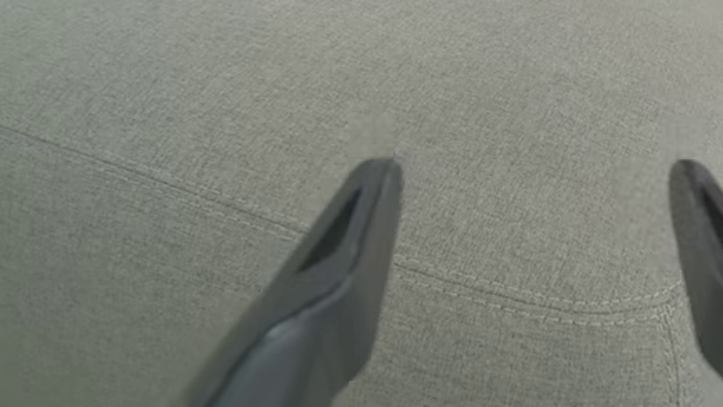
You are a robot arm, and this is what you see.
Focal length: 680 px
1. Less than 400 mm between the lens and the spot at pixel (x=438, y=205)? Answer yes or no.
Yes
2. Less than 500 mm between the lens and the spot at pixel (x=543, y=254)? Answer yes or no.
Yes
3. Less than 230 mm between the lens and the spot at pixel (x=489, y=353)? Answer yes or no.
No
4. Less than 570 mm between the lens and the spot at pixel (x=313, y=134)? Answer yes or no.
Yes
